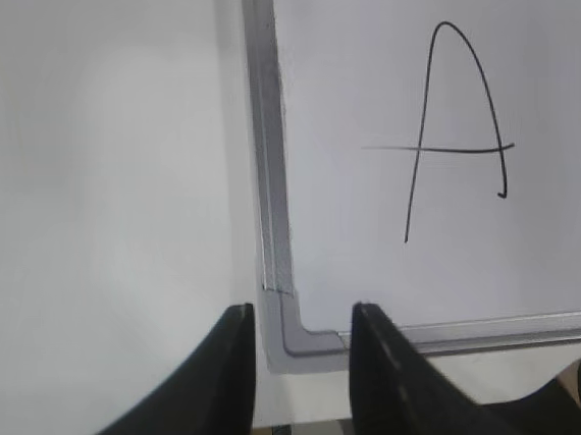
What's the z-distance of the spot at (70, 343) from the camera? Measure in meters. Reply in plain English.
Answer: The distance between the lens and the spot at (70, 343) is 0.287 m.
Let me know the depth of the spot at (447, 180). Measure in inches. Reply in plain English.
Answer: From the lens, the spot at (447, 180) is about 11.8 in away.
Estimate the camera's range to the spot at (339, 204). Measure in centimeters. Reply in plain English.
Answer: Along the camera's viewing axis, the spot at (339, 204) is 29.5 cm out.
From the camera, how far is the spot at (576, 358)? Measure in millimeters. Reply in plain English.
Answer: Relative to the camera, the spot at (576, 358) sits at a depth of 309 mm.
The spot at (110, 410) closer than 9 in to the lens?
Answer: no
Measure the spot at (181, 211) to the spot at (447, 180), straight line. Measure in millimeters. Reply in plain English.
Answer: In the real scene, the spot at (181, 211) and the spot at (447, 180) are separated by 158 mm, point to point.
